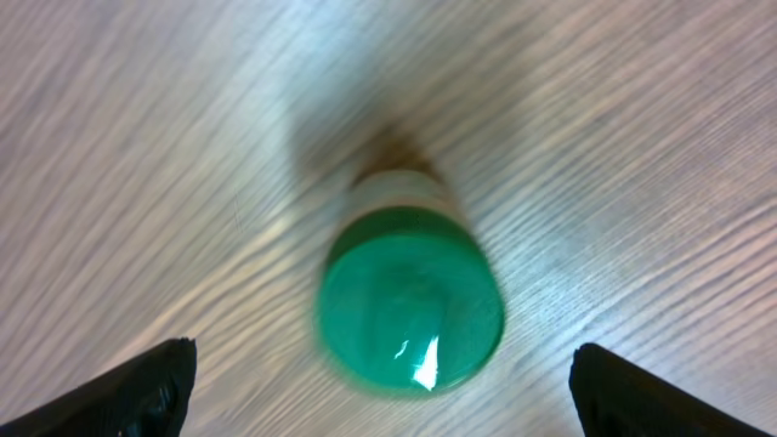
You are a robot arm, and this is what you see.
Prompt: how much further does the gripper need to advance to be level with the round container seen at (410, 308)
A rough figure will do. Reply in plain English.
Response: About 30 millimetres, forward only.

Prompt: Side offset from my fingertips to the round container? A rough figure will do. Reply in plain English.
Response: Maybe 8 millimetres right.

